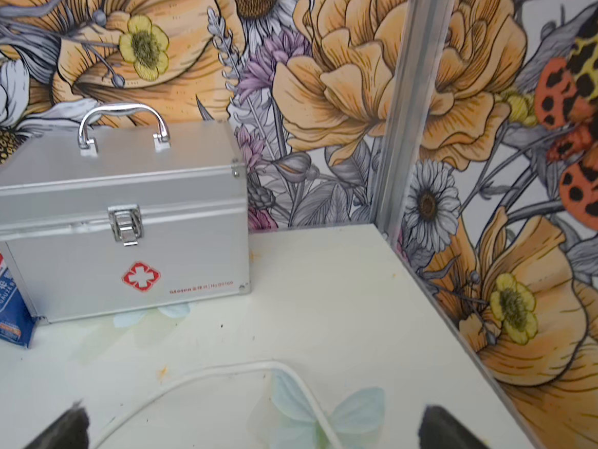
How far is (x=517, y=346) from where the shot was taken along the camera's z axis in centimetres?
38.2

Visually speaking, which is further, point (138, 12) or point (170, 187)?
point (138, 12)

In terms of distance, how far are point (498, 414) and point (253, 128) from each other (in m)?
0.399

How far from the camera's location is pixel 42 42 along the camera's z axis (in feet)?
1.221

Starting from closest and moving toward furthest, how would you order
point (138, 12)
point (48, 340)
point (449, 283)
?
point (48, 340) → point (138, 12) → point (449, 283)

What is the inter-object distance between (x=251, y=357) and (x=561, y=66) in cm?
36.3

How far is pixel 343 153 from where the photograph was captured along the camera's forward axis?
1.740 feet

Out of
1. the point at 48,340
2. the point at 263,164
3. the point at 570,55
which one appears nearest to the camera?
the point at 570,55

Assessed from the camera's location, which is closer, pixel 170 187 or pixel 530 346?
pixel 170 187

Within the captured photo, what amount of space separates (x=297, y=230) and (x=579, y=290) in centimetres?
32.3

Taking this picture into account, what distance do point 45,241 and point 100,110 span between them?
15.2 cm

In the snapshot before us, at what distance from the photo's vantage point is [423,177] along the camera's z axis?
51.5 centimetres

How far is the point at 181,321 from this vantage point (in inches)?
14.82

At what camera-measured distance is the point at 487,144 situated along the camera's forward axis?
40.0 cm

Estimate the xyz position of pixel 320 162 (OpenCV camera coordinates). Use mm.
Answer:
(29, -86, 530)

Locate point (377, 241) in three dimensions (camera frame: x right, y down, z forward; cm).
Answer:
(11.1, 2.3, 52.5)

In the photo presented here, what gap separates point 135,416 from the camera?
0.950 ft

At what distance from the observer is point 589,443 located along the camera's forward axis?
31.8cm

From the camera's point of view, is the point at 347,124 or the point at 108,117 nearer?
the point at 108,117

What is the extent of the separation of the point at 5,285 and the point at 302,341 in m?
0.330

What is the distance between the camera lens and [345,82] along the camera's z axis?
483 millimetres

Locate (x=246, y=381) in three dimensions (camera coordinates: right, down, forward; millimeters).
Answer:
(-52, 140, 327)

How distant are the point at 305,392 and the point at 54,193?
29.3cm
